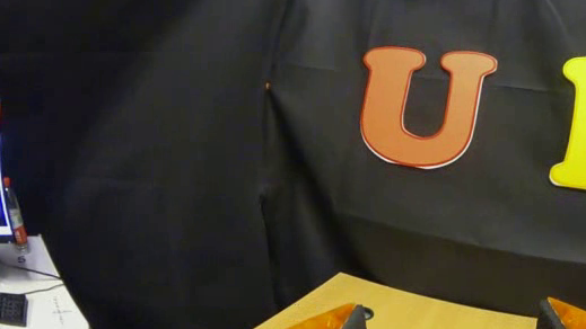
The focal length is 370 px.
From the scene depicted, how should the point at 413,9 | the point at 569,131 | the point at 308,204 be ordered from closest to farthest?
the point at 569,131, the point at 413,9, the point at 308,204

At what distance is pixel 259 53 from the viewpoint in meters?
0.851

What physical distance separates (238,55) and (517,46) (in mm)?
612

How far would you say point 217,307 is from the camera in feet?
2.801

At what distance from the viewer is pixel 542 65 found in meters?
0.530

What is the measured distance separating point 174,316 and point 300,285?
36.7cm

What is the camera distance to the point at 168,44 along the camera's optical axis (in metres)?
0.713

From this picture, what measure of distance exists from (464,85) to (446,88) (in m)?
0.038

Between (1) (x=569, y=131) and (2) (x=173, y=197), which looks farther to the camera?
(2) (x=173, y=197)

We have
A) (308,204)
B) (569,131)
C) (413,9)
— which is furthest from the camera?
(308,204)

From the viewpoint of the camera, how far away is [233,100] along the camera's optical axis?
2.736 feet

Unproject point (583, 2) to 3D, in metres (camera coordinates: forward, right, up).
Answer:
(0.454, 0.508, 0.368)

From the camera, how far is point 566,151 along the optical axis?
52.1 centimetres

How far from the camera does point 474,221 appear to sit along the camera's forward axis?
0.648m

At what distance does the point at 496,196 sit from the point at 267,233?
1.894ft

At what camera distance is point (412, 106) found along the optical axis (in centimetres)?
70.2

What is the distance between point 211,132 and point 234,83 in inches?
5.25

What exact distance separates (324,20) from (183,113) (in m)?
0.402

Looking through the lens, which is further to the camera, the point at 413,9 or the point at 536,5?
the point at 413,9

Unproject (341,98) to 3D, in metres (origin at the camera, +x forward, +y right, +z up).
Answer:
(0.801, 0.105, 0.167)

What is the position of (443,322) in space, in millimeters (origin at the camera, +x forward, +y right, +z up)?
(617, 268, -368)

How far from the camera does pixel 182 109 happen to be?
76.2cm
